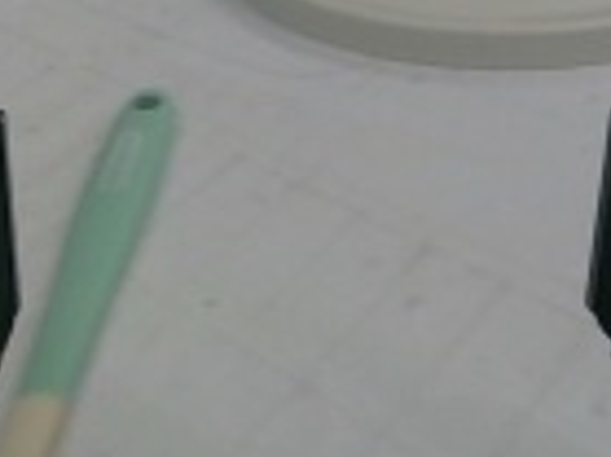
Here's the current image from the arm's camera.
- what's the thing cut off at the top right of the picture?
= rim of a round off-white dish
- What's the camera depth reading for the point at (x=24, y=94)? [mm]
= 281
- Tell me if the spatula at (x=76, y=292) is beyond 500 mm from the camera. Answer yes or no.
= no
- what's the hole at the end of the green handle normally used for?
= It's used to hang the utensil on a hook.
- Out of the point at (x=208, y=76) and the point at (x=569, y=235), which is closer in?
= point at (x=569, y=235)
- For this image, determine the depth of the point at (x=54, y=305). [mm]
= 217
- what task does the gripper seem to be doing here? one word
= Grasping
